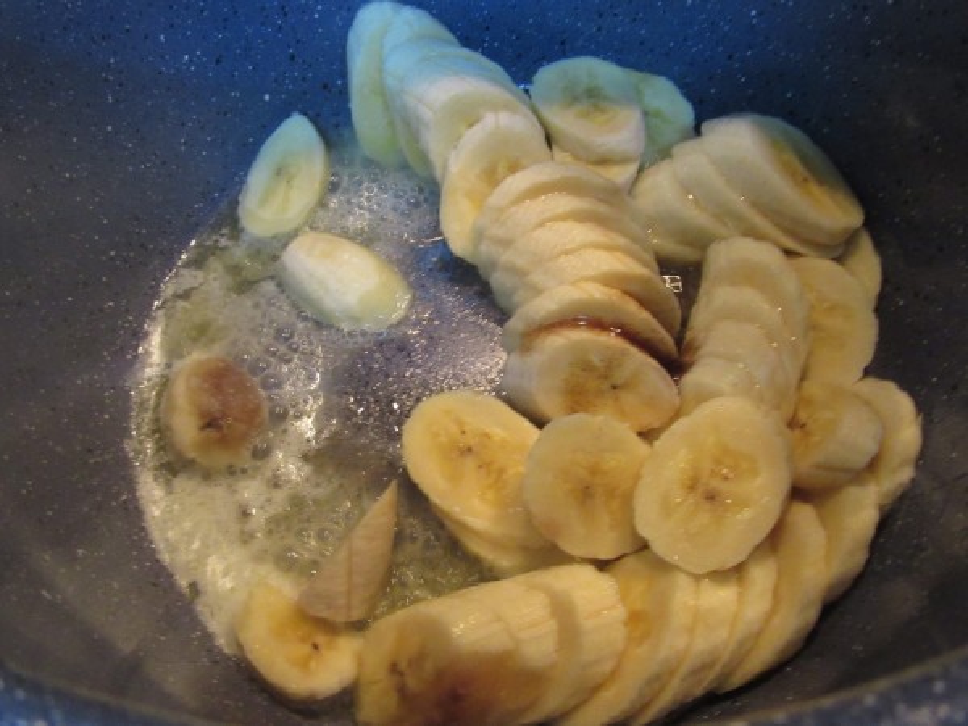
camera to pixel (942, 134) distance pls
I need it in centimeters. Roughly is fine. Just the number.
39
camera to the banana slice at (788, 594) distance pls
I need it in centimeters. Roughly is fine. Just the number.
34
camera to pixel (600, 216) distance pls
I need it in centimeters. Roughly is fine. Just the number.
39
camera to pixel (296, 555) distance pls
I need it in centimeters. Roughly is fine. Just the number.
38
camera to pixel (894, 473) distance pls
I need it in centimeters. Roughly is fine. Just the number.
36
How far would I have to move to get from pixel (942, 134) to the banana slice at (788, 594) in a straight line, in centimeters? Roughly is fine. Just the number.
13
